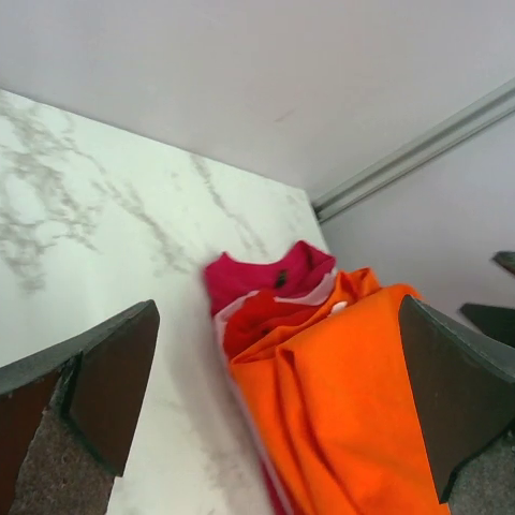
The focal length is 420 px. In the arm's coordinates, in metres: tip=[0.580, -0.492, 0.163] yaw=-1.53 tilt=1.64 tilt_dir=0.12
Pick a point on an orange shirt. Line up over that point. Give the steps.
Orange shirt: at (362, 408)
Where the gripper would land: (81, 419)
Gap right in the picture ≈ 0.139 m
Gap up in the picture ≈ 0.031 m
Picture right, in the arm's axes = (cos(yaw), sin(yaw)) = (cos(-1.53), sin(-1.53)) = (0.041, -0.999)
Picture up, in the arm's axes = (-sin(yaw), cos(yaw)) = (0.999, 0.041)
Move = gap right × picture right + gap up × picture up = 0.139 × (0.041, -0.999) + 0.031 × (0.999, 0.041) = (0.037, -0.138) m
Target = tip + move = (0.580, -0.492) + (0.037, -0.138) = (0.617, -0.630) m
Distance to move = √(0.037² + (-0.138)²) = 0.143 m
Lined up before moving (within 0.02 m)? 0.143 ≥ 0.02, so no
